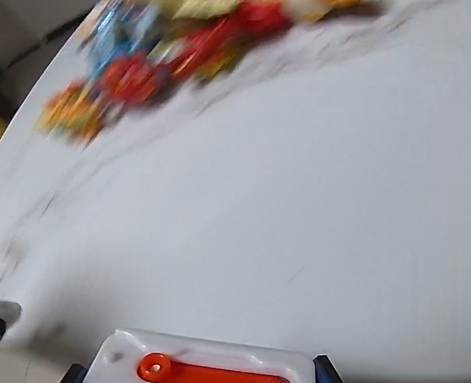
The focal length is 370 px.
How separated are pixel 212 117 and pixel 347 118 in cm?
10.8

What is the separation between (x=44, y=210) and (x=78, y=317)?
135mm

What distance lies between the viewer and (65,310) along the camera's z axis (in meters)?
0.235

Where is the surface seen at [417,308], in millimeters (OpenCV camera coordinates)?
(90, 52, 160)

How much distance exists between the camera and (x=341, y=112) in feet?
0.839

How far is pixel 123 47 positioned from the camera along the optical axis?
1.160 ft

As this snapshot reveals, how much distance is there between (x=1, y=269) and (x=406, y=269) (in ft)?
1.087

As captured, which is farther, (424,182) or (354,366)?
(424,182)

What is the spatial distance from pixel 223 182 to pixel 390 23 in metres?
0.229

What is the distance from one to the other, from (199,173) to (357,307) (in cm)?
14.5

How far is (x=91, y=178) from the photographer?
0.315 metres

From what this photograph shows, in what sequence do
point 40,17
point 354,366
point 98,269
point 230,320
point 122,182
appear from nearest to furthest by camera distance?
point 354,366 → point 230,320 → point 98,269 → point 122,182 → point 40,17

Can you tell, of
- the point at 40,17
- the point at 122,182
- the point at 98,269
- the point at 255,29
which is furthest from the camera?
the point at 40,17

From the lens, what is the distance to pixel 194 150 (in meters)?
0.284

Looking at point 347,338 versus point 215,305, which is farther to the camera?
point 215,305

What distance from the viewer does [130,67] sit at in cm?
32.7

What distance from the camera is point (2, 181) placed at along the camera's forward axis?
398 millimetres

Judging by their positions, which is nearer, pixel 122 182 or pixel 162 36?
pixel 122 182

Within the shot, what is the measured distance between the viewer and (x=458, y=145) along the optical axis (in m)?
0.207

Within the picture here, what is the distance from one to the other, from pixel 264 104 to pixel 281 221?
0.111 metres

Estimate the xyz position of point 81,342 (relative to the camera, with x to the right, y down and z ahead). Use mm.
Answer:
(-100, 95, 213)

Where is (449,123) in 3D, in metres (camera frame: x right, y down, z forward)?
(0.143, -0.053, 0.219)

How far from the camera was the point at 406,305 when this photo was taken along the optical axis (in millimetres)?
162
